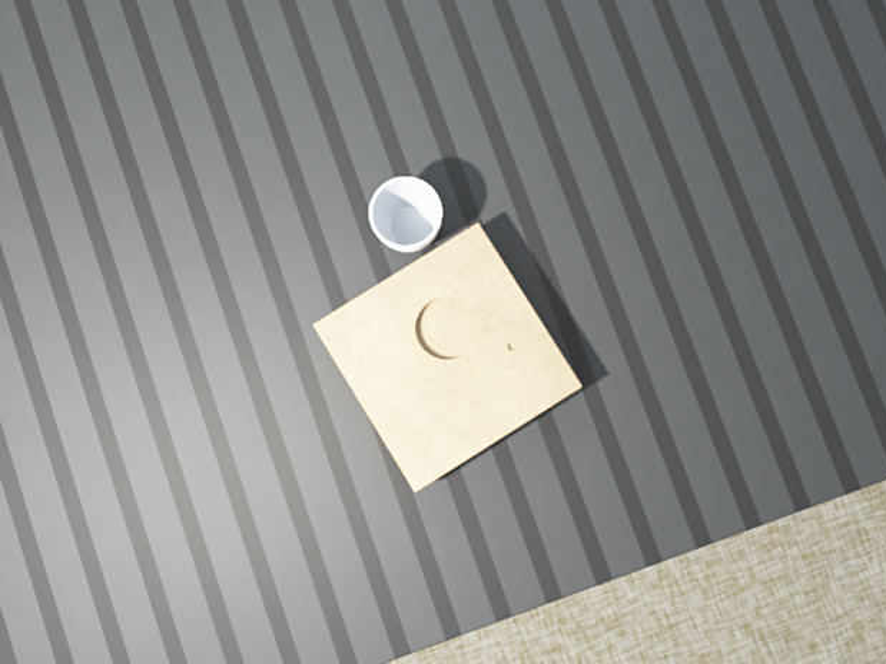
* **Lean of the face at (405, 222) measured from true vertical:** 90°
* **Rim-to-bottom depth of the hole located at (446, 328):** 8mm
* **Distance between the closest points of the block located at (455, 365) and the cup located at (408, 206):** 6mm
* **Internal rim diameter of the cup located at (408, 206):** 53mm
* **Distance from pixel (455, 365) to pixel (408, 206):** 148mm
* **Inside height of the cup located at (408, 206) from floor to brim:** 50mm
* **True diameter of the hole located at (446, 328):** 51mm
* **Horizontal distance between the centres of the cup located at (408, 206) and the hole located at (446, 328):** 96mm
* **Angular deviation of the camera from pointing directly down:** 3°
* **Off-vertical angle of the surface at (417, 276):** 90°
